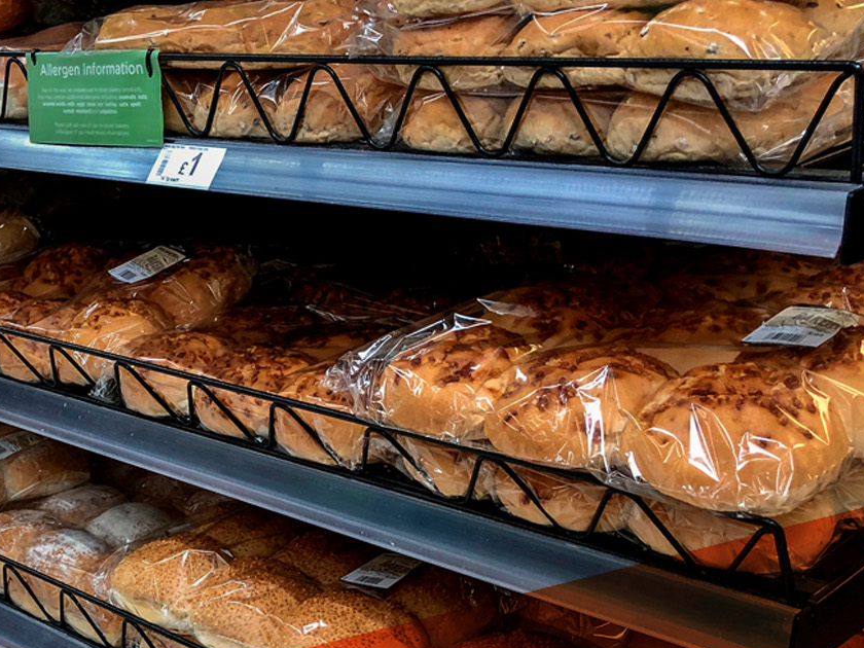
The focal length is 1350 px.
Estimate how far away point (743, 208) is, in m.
0.57
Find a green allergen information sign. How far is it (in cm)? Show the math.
Location: (95, 98)
Edge pixels: (28, 97), (162, 102)
Size in pixels = √((162 − 28)² + (102 − 97)²) = 134 px
True size ≈ 8.4 cm
Depth = focal length × true size / size in pixels = 1350 × 8.4 / 134 = 84.6 cm
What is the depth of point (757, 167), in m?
0.58
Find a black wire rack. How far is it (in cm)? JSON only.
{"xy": [286, 433], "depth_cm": 80.8}
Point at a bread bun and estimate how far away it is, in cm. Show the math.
Location: (736, 440)
Edge pixels: (622, 437), (850, 445)
Size in pixels = √((850 − 622)² + (445 − 437)²) = 228 px
True size ≈ 10.3 cm
Depth = focal length × true size / size in pixels = 1350 × 10.3 / 228 = 61.0 cm
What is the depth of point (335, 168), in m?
0.72
